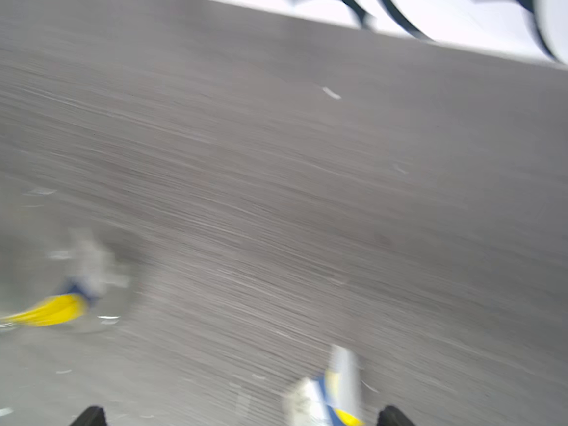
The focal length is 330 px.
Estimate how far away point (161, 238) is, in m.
0.354
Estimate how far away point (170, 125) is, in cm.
40.9
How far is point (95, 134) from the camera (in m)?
0.419
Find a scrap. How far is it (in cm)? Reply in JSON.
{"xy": [325, 406], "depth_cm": 27.6}
